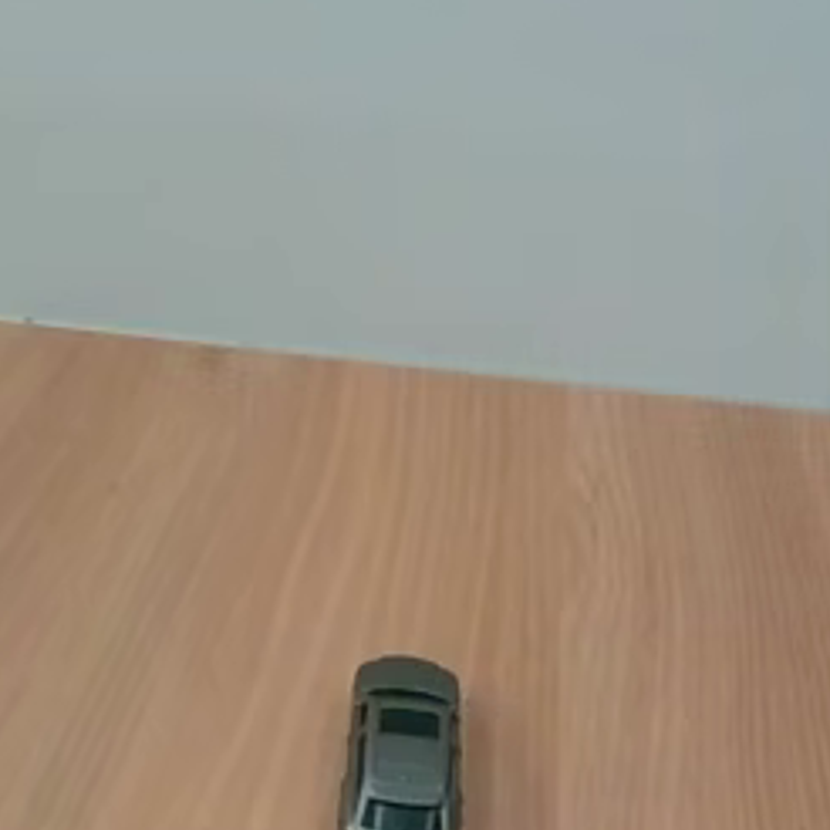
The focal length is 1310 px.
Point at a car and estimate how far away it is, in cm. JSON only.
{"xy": [406, 700], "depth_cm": 30.5}
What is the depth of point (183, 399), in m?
0.448
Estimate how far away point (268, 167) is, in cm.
44.4
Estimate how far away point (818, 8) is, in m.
0.405
